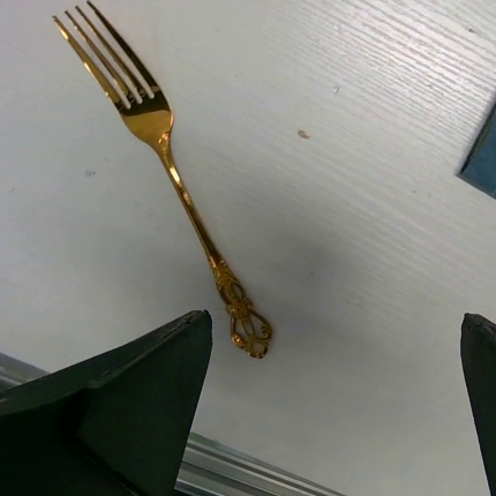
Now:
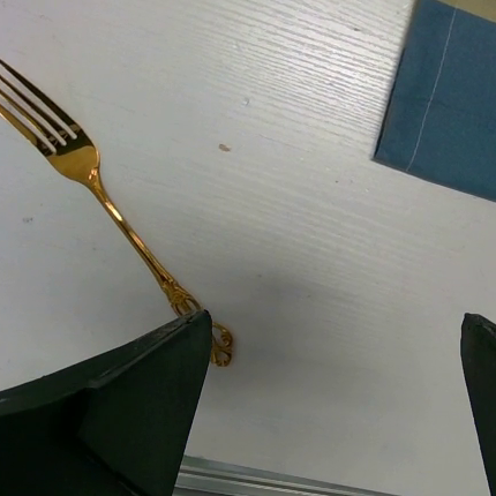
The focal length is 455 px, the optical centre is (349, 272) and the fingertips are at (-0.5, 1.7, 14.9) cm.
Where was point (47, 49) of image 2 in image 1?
[142, 0]
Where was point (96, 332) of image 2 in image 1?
[137, 300]
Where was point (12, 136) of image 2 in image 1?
[89, 85]
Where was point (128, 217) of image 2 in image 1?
[190, 189]
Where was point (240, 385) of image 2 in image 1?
[271, 379]
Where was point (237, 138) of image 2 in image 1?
[318, 127]
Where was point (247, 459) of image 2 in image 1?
[260, 451]
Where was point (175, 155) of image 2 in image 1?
[251, 133]
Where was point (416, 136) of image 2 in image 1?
out of view
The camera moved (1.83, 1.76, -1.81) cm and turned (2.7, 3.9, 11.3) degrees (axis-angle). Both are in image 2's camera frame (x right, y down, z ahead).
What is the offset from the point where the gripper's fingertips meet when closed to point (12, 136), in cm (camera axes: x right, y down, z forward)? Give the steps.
Same point in image 1: (89, 85)
Lens distortion: small
With the camera's turn undone = (89, 85) rotated by (-2.7, -3.9, -11.3) degrees = (20, 160)
Disparity in y = 160 - 136 = 24 px
Pixels from centre = 160 - 272 = -112 px
Depth = (focal length * move down - pixels from centre * move ahead) / disparity = (455 * 1.76 - (-112) * (-1.81)) / 24 = (800.8 - 202.72) / 24 = 598.08 / 24 = 24.9 cm
Right of the camera ~ -18.8 cm
Down from the camera ~ -7.5 cm
From the fingertips = (right, down, depth) - fingertips = (-18.8, -7.5, 24.9) - (-0.5, 1.7, 14.9) = (-18.3, -9.2, 10.0) cm
Between the fingers? no
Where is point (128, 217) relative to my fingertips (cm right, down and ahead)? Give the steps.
Same point in image 1: (190, 189)
Lens distortion: small
With the camera's turn undone = (190, 189) rotated by (-2.7, -3.9, -11.3) degrees = (144, 245)
Disparity in y = 245 - 217 = 28 px
Pixels from centre = 245 - 272 = -27 px
Depth = (focal length * move down - pixels from centre * move ahead) / disparity = (455 * 1.76 - (-27) * (-1.81)) / 28 = (800.8 - 48.87) / 28 = 751.93 / 28 = 26.9 cm
Right of the camera = (x - centre x) * depth / focal length = (128 - 349) * 26.9 / 455 = -13.1 cm
Down from the camera = (y - centre y) * depth / focal length = (217 - 272) * 26.9 / 455 = -3.3 cm
From the fingertips = (right, down, depth) - fingertips = (-13.1, -3.3, 26.9) - (-0.5, 1.7, 14.9) = (-12.6, -5.0, 12.0) cm
Between the fingers? no
